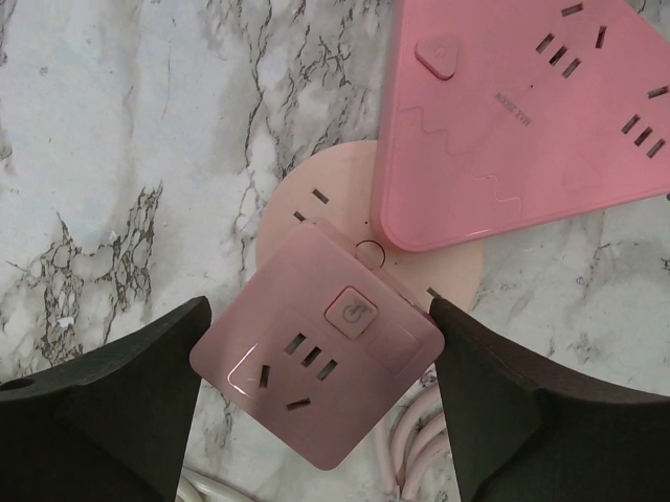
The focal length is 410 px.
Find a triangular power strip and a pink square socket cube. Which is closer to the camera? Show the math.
Triangular power strip: pixel (527, 117), depth ≈ 14.2 cm
Pink square socket cube: pixel (321, 342), depth ≈ 11.8 cm
Compare the depths: 11.8 < 14.2
Closer to the camera: pink square socket cube
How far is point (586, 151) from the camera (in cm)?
14.4
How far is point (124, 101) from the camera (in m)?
0.206
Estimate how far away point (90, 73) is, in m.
0.205
